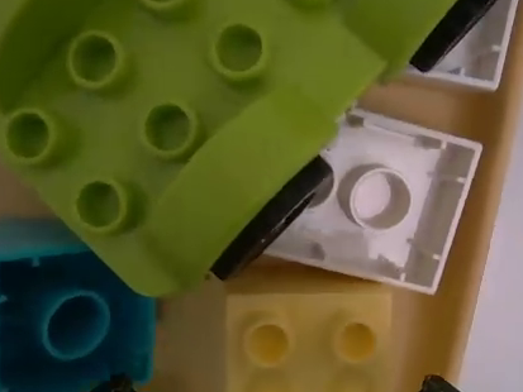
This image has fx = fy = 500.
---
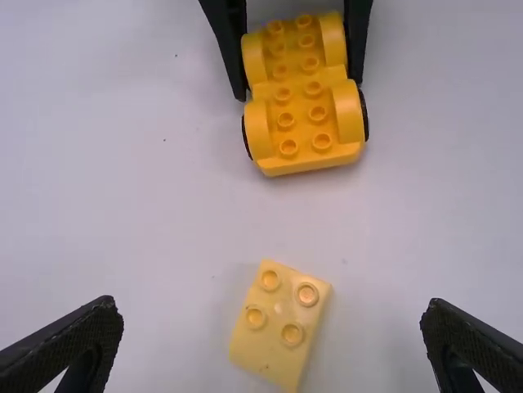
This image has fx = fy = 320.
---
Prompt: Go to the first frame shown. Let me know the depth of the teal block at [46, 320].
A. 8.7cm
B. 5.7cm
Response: A

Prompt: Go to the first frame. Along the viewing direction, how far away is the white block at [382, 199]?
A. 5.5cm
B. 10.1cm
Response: B

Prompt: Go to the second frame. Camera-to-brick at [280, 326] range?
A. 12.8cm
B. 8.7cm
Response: A

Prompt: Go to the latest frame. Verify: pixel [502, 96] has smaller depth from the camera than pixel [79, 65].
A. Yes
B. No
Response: A

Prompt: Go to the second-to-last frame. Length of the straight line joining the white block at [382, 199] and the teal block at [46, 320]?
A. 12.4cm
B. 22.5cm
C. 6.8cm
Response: C

